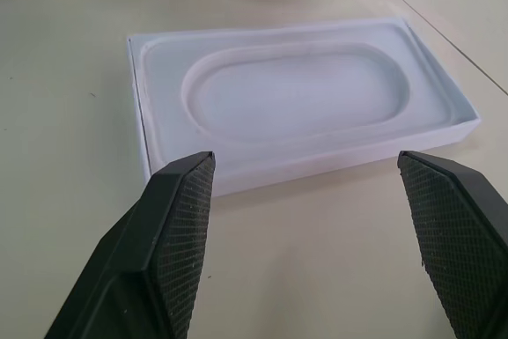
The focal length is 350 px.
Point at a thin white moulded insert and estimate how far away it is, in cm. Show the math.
Pixel: (295, 100)
Opposite edges: (136, 117), (464, 96)
Size in the image = √((464 − 136)² + (117 − 96)²) = 329 px
True size ≈ 18.4 cm
Distance from the camera = focal length × true size ÷ size in the image = 350 × 18.4 ÷ 329 = 19.6 cm
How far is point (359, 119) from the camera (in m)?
0.200
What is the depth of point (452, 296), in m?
0.071
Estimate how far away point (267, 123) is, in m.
0.189
